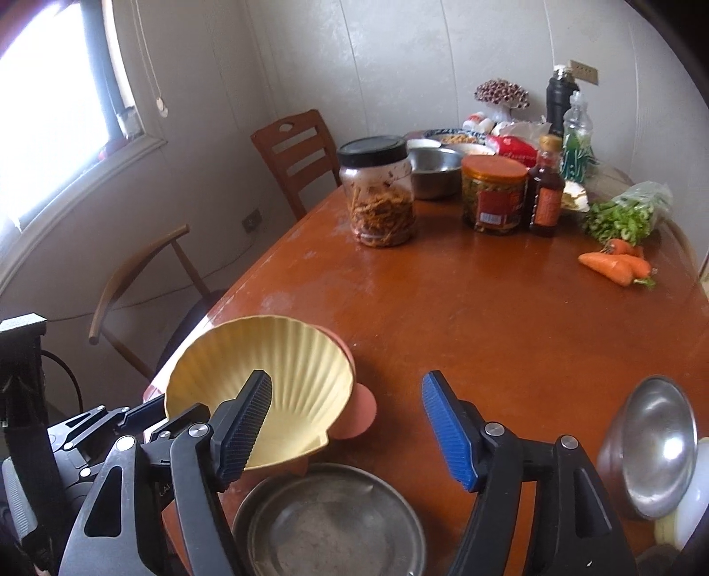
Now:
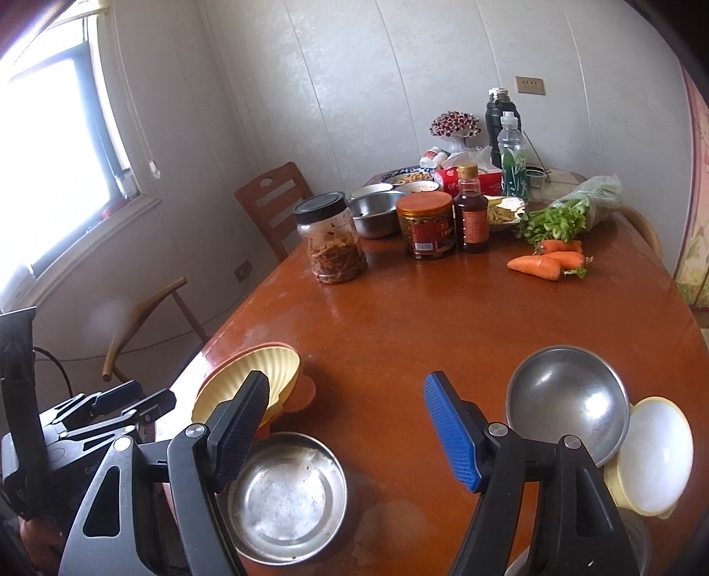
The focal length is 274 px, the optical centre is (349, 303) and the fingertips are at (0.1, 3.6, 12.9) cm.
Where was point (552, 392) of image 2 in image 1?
[639, 424]
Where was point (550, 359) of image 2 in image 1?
[647, 389]
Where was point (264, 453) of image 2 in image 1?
[297, 484]
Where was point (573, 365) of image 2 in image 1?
[659, 396]
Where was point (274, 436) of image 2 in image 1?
[312, 467]
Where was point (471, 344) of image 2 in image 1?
[553, 351]
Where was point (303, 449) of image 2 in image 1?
[352, 484]
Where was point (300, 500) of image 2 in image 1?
[350, 548]
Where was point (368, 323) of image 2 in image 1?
[428, 305]
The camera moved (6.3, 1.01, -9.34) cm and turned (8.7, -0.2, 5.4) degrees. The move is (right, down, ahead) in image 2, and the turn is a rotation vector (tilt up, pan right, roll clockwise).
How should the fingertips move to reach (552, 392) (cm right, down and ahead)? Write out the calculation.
Same point in image 1: (639, 424)
Lens distortion: too large to triangulate
Estimated depth ≈ 17.9 cm
Right of the camera ≈ 17.5 cm
Down from the camera ≈ 7.7 cm
From the fingertips = (right, down, depth) − fingertips = (17.5, 7.7, 17.9) − (0.1, 3.6, 12.9) = (17.4, 4.1, 5.0) cm
Between the fingers? no
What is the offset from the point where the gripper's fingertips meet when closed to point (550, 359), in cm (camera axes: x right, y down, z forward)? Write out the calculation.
Same point in image 1: (647, 389)
Lens distortion: too large to triangulate
Estimated depth ≈ 18.6 cm
Right of the camera ≈ 17.3 cm
Down from the camera ≈ 4.8 cm
From the fingertips = (right, down, depth) − fingertips = (17.3, 4.8, 18.6) − (0.1, 3.6, 12.9) = (17.2, 1.2, 5.7) cm
Between the fingers? no
